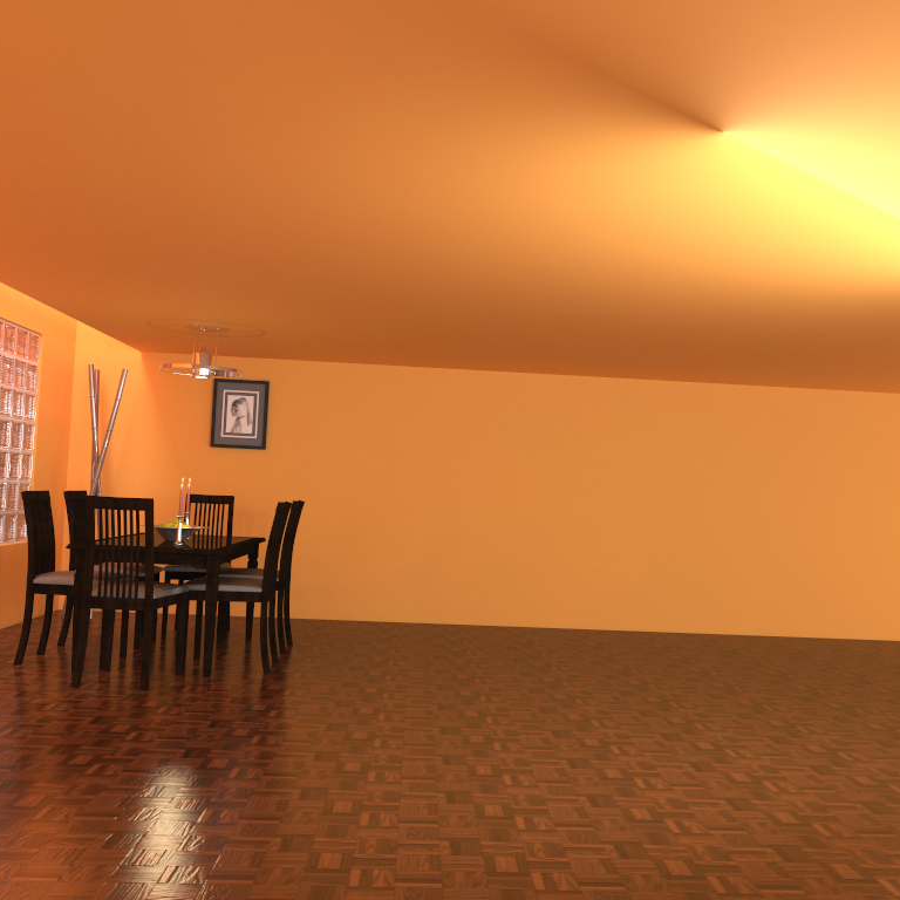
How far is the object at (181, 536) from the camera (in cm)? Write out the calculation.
Endpoints: (153, 529), (205, 532)
True span: about 26.0 cm
Span in pixels = sqrt((205 - 153)^2 + (532 - 529)^2) = 52 px
Focal length: about 1040 px
Distance from the camera = focal length * true span / span in pixels = 1040 * 26.0 / 52 = 520.0 cm
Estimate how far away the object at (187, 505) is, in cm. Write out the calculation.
Endpoints: (191, 477), (185, 528)
True span: about 27.2 cm
Span in pixels = sqrt((191 - 185)^2 + (528 - 477)^2) = 51 px
Distance from the camera = focal length * true span / span in pixels = 1040 * 27.2 / 51 = 554.7 cm
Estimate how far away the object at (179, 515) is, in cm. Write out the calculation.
Endpoints: (181, 476), (178, 545)
True span: about 32.9 cm
Span in pixels = sqrt((181 - 178)^2 + (545 - 476)^2) = 69 px
Distance from the camera = focal length * true span / span in pixels = 1040 * 32.9 / 69 = 495.9 cm
